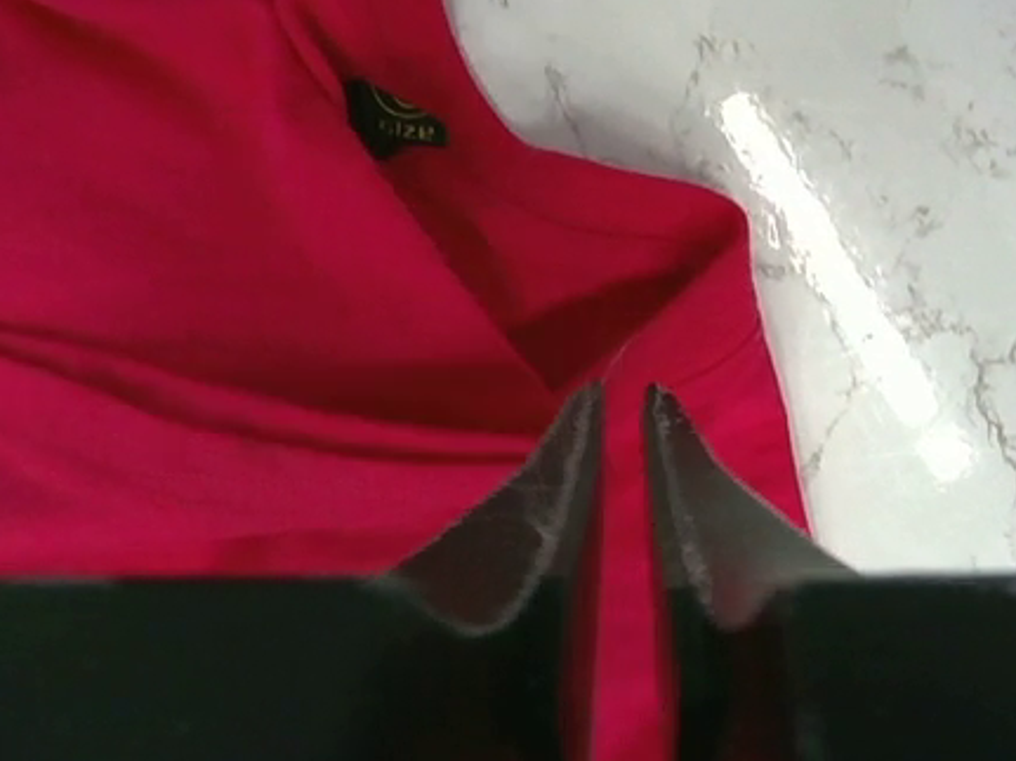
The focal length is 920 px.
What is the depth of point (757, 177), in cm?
19.4
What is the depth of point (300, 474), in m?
0.20
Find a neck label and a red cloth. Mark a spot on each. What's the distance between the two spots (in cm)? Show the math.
Neck label: pixel (397, 118), depth ≈ 18.6 cm
Red cloth: pixel (121, 189), depth ≈ 18.9 cm
Difference across the image ≈ 6.0 cm
Depth difference = 18.9 - 18.6 = 0.3 cm
Straight-line distance = √(difference across the image² + depth difference²) = √(6.0² + 0.3²) = 6.0 cm
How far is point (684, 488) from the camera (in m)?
0.10
